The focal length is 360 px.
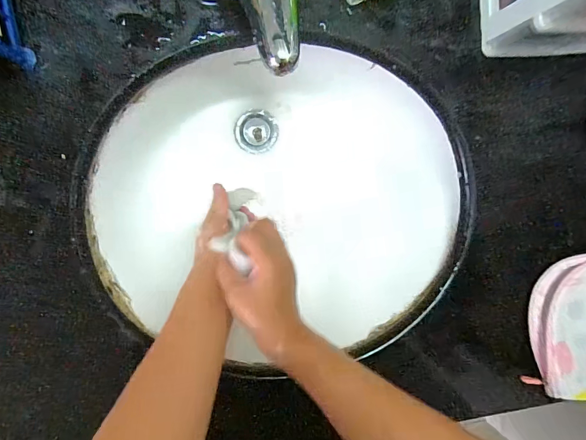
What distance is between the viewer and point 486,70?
415 mm

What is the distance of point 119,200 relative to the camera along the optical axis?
1.389 ft

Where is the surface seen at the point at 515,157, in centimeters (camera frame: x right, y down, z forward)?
(26.0, -7.3, 44.9)

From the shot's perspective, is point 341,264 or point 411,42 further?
point 341,264

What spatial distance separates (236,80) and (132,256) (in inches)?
10.84

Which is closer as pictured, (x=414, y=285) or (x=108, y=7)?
(x=108, y=7)

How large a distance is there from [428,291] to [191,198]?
1.081 ft

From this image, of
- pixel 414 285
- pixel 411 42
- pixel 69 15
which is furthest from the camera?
pixel 414 285

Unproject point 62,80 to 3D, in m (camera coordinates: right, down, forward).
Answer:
(-0.222, -0.134, 0.331)

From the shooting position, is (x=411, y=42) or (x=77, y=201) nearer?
(x=77, y=201)

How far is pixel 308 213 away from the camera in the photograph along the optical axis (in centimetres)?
51.8

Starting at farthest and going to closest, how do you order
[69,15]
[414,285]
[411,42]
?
[414,285]
[411,42]
[69,15]

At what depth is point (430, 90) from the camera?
1.354 feet

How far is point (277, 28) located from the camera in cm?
30.6

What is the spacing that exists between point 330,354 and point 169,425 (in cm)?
15.0

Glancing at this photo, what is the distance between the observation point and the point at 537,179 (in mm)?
460

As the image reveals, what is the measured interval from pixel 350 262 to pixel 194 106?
0.302m

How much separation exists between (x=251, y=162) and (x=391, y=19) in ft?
0.823

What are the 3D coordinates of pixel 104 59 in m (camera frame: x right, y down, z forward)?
(-0.185, -0.157, 0.340)

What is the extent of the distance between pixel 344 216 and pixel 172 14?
31.9 centimetres

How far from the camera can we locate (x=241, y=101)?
1.676 feet

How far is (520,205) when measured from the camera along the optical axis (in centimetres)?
46.3

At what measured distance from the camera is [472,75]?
41.4 centimetres
